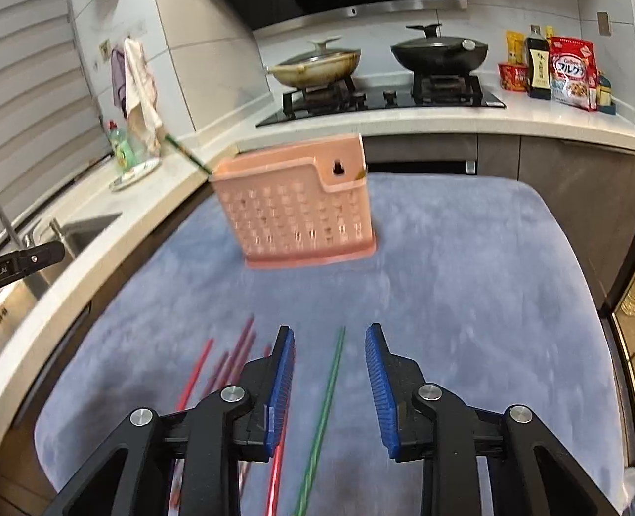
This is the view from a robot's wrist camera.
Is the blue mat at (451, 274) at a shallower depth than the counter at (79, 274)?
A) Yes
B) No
A
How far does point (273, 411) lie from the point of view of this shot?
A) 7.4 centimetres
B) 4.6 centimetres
A
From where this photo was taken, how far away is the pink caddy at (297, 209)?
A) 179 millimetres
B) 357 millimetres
B
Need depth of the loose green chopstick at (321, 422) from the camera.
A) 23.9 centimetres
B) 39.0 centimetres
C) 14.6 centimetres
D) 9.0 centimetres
A
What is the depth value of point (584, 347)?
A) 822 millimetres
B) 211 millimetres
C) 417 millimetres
B
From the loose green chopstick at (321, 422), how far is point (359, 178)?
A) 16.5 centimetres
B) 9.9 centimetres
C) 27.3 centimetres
C
